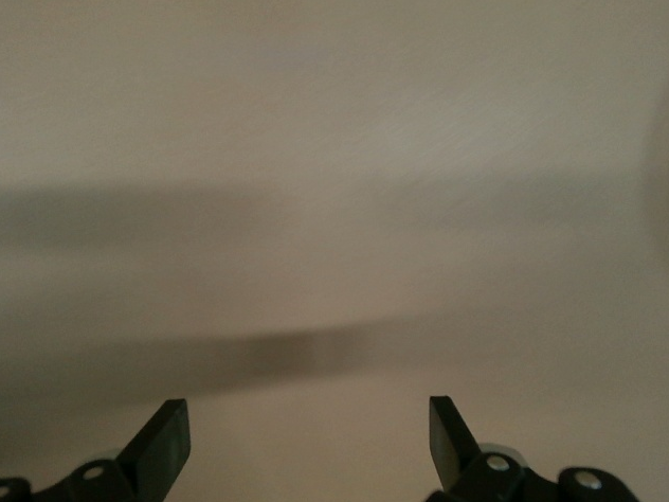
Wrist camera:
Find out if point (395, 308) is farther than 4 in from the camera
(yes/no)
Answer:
yes
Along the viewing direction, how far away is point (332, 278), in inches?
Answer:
9.0 in
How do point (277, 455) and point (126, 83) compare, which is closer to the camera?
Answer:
point (126, 83)
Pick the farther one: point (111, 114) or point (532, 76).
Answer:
point (532, 76)
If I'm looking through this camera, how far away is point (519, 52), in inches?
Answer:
8.8 in
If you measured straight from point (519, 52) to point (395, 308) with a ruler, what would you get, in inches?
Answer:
6.2 in
